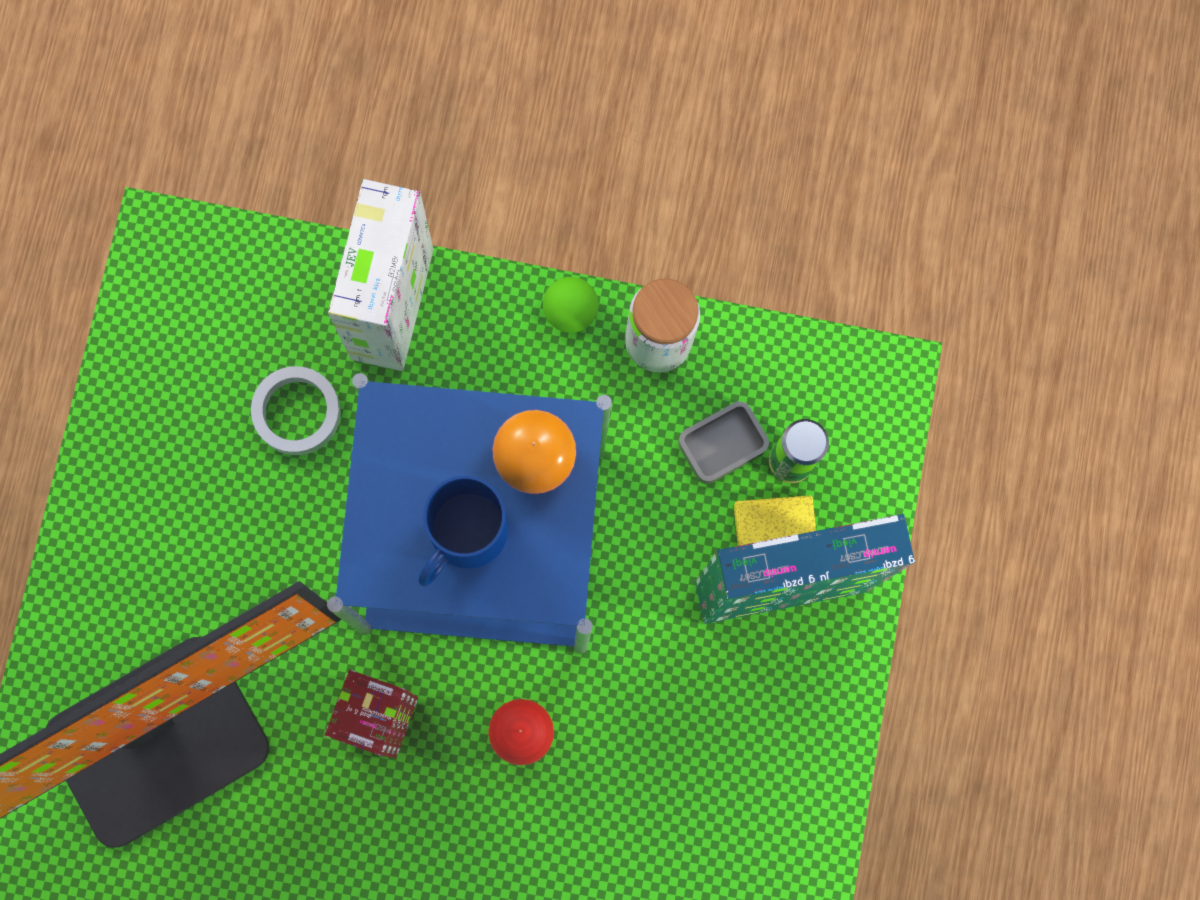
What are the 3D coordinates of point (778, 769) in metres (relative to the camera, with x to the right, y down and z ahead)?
(0.207, 0.370, 2.105)

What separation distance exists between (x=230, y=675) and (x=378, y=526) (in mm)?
235

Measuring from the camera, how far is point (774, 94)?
9.970ft

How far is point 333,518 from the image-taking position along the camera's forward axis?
2144 millimetres

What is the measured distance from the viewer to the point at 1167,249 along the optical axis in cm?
300.7

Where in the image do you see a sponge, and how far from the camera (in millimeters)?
(773, 518), 2131 millimeters

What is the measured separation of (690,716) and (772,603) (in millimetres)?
188

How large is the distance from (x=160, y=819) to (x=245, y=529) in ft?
1.13

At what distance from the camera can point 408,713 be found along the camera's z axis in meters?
2.05

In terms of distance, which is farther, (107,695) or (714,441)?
(714,441)

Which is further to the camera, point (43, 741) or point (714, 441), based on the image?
point (714, 441)

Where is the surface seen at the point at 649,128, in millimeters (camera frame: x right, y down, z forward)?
(82, -535, 3023)

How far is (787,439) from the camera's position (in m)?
2.04

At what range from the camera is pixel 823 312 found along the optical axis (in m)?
2.97

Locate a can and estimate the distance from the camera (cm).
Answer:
(798,450), 203.6 cm

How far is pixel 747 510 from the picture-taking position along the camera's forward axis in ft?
6.99

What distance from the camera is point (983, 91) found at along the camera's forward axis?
3.05m

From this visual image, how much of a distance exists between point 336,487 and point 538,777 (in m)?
0.41

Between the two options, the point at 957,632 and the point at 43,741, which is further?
the point at 957,632
